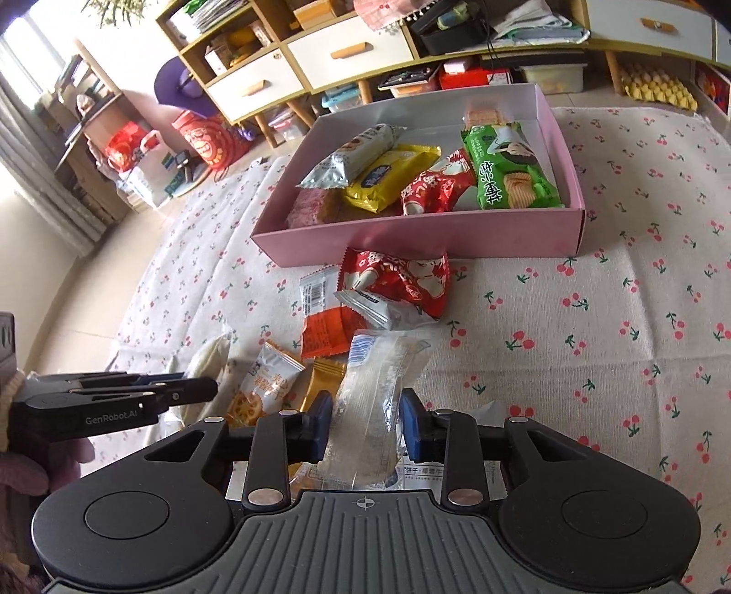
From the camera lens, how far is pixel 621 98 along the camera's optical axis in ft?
2.219

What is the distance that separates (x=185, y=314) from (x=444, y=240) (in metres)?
0.279

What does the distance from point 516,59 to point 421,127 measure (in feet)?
2.447

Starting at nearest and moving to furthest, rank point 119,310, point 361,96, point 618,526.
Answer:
point 618,526, point 361,96, point 119,310

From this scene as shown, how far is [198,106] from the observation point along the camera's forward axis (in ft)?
3.570

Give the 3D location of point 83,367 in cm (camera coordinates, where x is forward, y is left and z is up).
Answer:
(116.3, 131.1, -24.1)

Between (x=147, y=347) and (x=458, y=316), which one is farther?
(x=147, y=347)

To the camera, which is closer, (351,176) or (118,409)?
(118,409)

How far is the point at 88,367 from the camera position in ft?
3.730

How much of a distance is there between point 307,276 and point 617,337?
23.4 centimetres

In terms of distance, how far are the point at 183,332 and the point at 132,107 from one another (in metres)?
1.933

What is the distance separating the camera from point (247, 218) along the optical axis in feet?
1.245

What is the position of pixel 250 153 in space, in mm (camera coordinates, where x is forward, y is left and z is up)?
(1332, 518, 715)

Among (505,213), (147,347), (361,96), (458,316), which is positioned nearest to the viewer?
(505,213)

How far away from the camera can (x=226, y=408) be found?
23.7cm

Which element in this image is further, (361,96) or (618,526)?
(361,96)

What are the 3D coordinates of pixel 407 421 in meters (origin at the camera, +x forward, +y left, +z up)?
(0.106, -0.013, -0.035)

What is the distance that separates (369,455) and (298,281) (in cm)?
19.1

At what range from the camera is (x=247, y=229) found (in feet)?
1.197

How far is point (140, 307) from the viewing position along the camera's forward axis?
398mm

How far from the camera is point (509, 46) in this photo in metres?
0.668

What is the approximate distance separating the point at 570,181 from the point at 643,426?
161mm

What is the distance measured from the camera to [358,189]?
280mm
